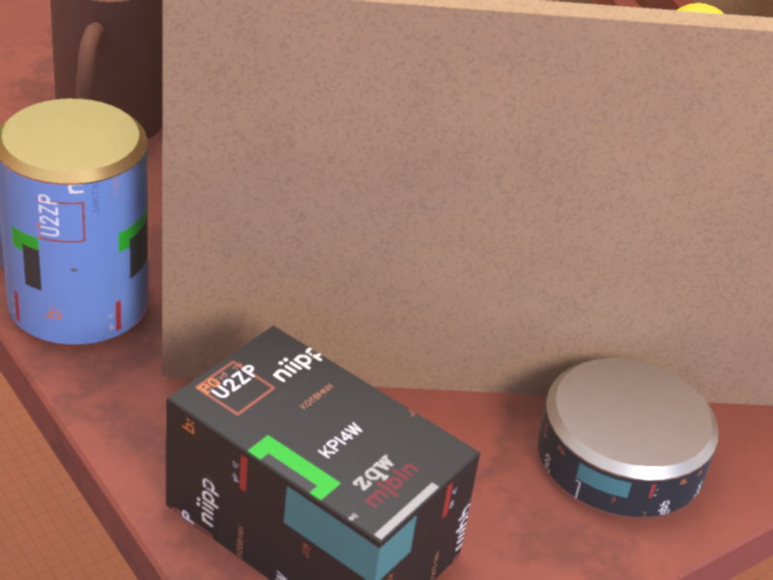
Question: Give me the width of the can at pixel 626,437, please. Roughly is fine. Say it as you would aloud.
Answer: Eight centimetres

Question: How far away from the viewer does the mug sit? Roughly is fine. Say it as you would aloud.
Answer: Eighty-three centimetres

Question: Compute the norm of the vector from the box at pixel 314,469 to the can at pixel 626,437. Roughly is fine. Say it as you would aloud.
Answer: Seventeen centimetres

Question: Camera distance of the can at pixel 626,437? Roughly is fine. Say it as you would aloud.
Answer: Sixty-six centimetres

